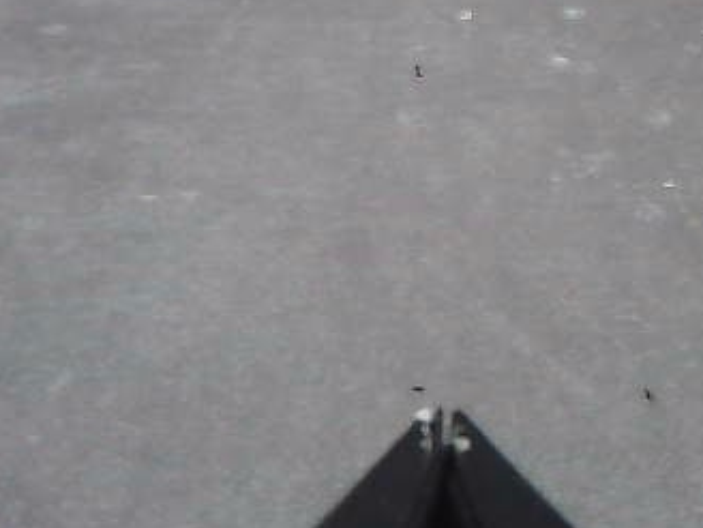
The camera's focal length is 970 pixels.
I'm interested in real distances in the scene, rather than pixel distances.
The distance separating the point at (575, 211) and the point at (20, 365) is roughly 21.4 centimetres.
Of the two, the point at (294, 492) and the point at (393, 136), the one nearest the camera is the point at (294, 492).
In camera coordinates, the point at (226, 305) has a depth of 35.1 centimetres.
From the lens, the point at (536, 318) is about 33.4 centimetres away.
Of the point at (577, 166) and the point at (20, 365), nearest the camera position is the point at (20, 365).
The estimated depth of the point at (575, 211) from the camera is 39.0 centimetres.
